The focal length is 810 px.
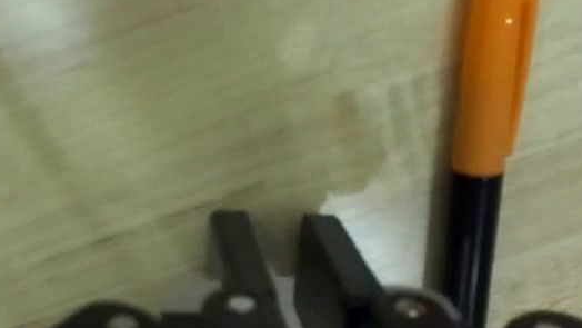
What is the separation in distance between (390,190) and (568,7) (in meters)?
0.048

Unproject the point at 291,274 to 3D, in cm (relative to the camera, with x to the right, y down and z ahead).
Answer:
(0.0, 2.4, 17.9)

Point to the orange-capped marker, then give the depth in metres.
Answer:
(484, 142), 0.168 metres

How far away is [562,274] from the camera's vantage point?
0.626ft

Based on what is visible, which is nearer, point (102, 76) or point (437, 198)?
point (102, 76)

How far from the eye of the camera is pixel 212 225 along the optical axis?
164 millimetres

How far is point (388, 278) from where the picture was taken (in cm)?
18.3

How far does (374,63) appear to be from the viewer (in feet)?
0.544

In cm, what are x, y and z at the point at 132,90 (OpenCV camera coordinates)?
(-3.1, -1.5, 15.8)

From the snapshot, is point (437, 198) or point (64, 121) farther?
point (437, 198)

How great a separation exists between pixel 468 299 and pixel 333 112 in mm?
49

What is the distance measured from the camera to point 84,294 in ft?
0.559

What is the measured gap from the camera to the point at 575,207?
0.609 ft

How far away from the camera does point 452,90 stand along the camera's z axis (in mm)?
171

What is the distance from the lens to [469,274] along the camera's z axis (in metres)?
0.177

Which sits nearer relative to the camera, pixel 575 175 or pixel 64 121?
pixel 64 121

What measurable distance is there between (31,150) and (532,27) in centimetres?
9.9

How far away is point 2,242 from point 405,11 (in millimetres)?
93
